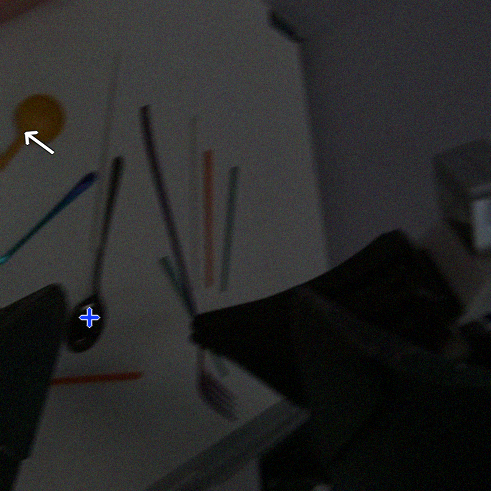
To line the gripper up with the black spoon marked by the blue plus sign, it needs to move 94mm left.
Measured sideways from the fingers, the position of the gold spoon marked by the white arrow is 145mm left.
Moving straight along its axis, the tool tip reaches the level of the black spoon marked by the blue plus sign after 113mm.
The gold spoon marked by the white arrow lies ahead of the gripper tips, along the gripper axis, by 226mm.
